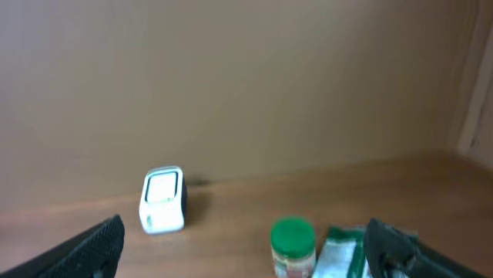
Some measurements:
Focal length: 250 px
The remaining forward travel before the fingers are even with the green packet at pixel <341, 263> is 18.8 cm.
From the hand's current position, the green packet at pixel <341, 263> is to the right.
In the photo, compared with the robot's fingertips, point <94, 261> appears lower.
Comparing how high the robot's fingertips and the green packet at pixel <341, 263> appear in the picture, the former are higher.
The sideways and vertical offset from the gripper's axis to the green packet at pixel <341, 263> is 14.4 cm right and 25.2 cm down.
